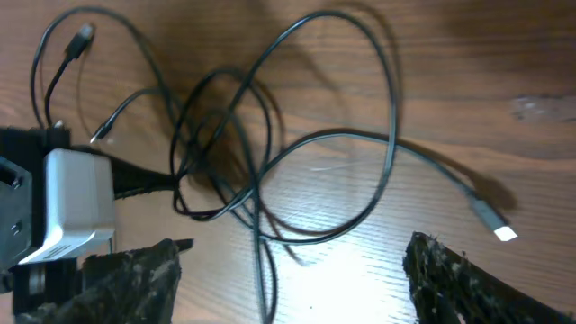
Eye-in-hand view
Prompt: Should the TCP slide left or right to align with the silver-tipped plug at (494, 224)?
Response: right

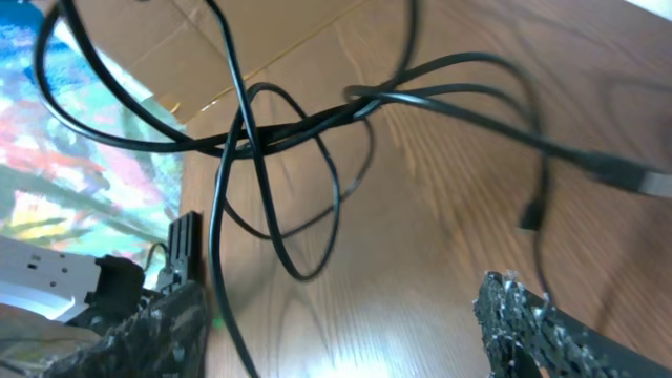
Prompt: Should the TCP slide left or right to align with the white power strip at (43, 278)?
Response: left

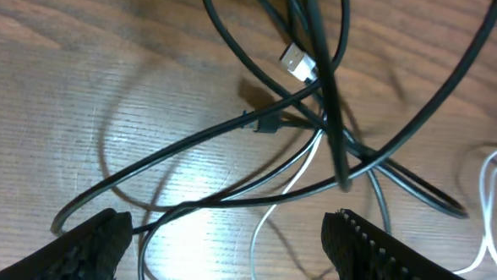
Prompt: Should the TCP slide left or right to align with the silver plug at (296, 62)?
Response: right

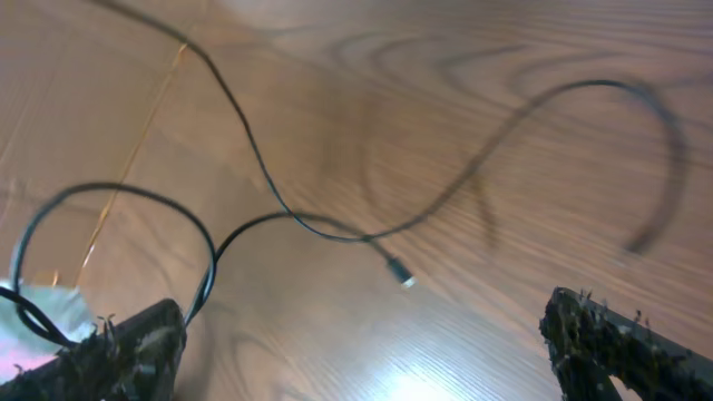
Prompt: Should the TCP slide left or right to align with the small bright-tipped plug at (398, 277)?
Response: right

